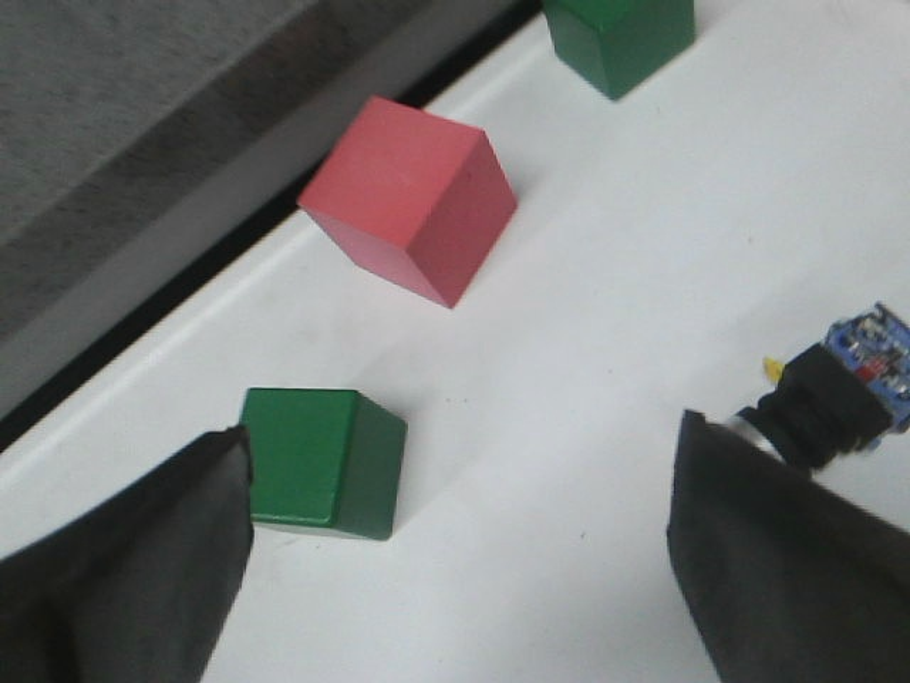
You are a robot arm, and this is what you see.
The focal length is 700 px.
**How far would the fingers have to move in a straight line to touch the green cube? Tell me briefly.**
Distance from the fingertips to the green cube: 0.135 metres.

